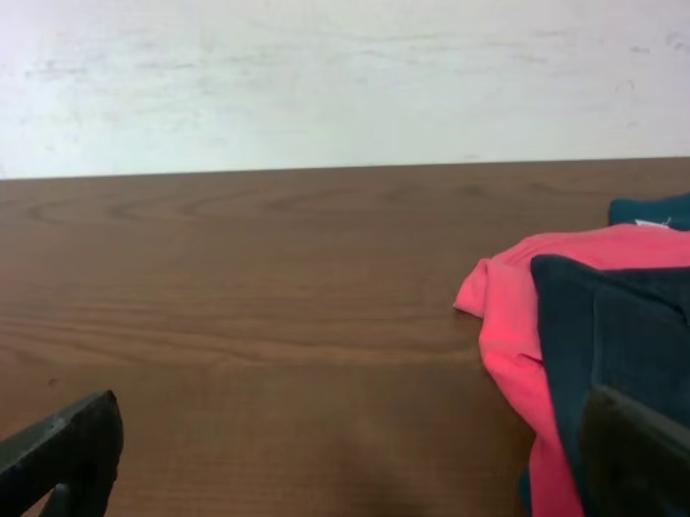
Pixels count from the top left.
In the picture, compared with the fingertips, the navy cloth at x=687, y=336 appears higher.
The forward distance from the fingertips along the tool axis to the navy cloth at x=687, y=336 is 173 mm.
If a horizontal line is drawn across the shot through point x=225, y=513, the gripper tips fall above it.
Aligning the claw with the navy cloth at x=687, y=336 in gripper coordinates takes 214 mm to the right and 95 mm down.
